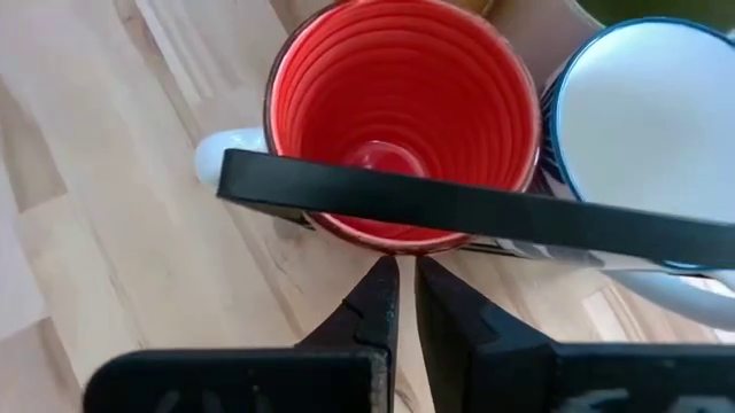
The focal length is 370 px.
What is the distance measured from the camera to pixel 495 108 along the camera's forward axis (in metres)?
0.13

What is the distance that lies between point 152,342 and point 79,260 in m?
0.07

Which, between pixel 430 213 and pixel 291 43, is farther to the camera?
pixel 291 43

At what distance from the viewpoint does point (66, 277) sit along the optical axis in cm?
23.5

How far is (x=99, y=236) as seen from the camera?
0.789 feet

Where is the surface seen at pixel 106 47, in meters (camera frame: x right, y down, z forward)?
(-0.192, -0.114, 0.264)

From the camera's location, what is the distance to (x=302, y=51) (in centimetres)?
12.0

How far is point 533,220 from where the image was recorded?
7.2 cm

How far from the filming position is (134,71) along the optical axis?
26.2 centimetres

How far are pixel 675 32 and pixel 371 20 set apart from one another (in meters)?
0.10

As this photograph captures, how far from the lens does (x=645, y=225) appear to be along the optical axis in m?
0.07

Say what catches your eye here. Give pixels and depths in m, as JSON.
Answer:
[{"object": "white-and-blue mug", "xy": [655, 115], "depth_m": 0.125}]

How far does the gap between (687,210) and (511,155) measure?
2.29 inches

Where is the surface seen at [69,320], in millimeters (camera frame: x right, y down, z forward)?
(-191, 72, 230)

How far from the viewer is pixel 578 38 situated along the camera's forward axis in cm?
15.4

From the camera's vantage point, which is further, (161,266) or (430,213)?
(161,266)

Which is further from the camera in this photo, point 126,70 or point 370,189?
point 126,70

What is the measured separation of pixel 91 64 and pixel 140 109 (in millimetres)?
50
